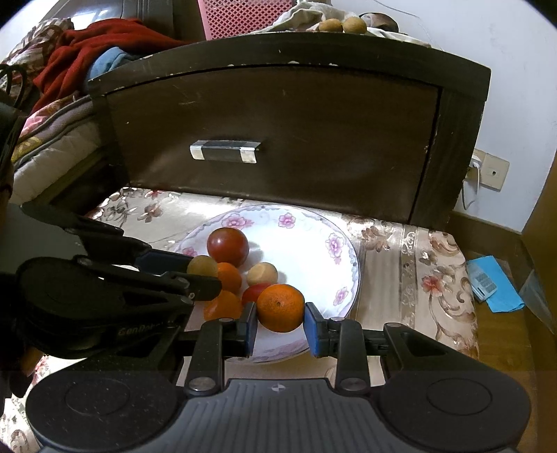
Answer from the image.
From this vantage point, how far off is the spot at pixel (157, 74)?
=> 24.1 centimetres
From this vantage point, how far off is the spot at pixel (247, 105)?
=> 24.6 centimetres
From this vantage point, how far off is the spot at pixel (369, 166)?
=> 24.7 centimetres
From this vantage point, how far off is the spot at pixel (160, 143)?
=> 31.6 centimetres
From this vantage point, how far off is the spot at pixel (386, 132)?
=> 21.7 centimetres
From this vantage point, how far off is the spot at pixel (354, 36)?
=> 16.2 centimetres
